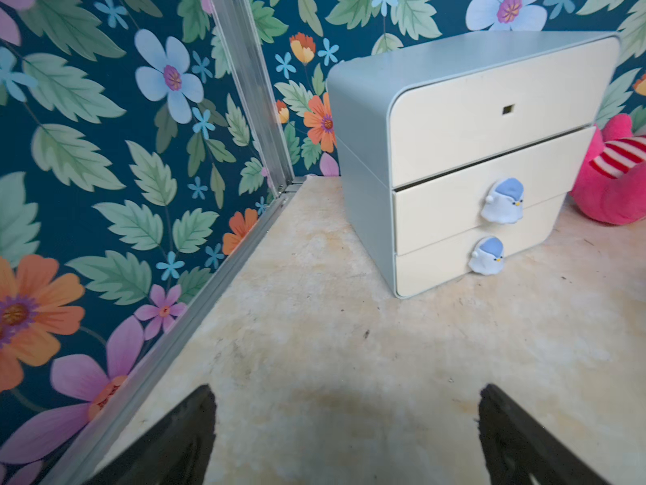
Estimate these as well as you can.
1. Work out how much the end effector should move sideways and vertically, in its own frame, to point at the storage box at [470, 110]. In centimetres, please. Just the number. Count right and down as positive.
7.1, -8.1
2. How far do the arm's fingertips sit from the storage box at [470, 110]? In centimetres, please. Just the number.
16.4
